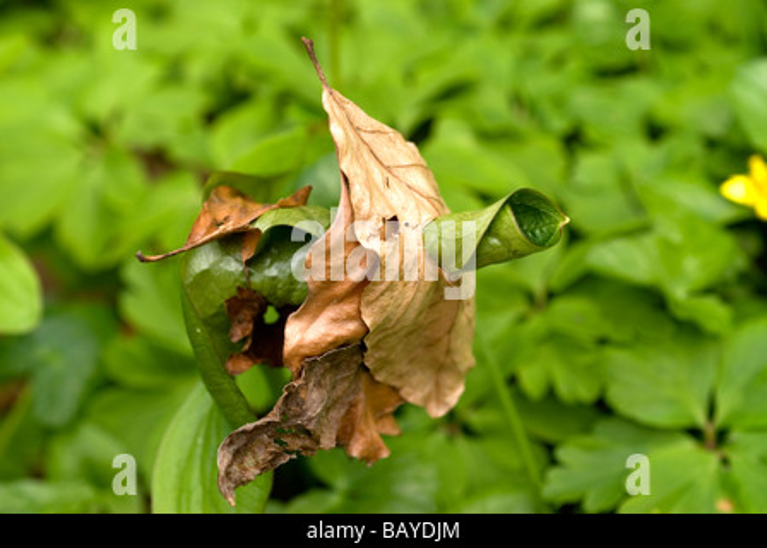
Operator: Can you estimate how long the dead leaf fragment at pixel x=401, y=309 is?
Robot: About 88 millimeters.
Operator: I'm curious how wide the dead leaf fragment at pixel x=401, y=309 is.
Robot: About 36 millimeters.
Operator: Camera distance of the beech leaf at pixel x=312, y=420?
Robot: About 242 millimeters.
